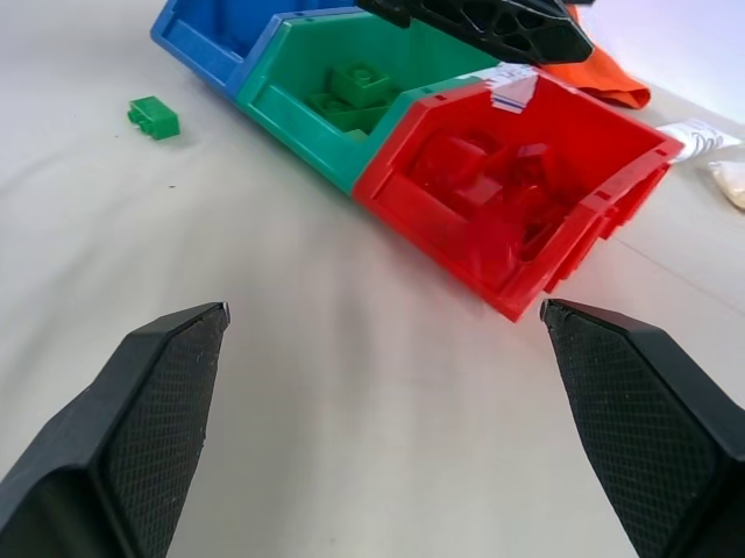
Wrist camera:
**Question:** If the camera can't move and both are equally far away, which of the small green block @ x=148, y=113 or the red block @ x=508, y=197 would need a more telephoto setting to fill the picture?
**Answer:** the small green block

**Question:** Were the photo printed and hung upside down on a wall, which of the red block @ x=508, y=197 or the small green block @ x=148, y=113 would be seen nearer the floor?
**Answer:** the small green block

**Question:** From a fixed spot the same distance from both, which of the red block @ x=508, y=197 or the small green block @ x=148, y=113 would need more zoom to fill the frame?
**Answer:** the small green block

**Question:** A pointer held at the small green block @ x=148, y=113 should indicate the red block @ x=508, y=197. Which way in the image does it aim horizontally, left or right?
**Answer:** right

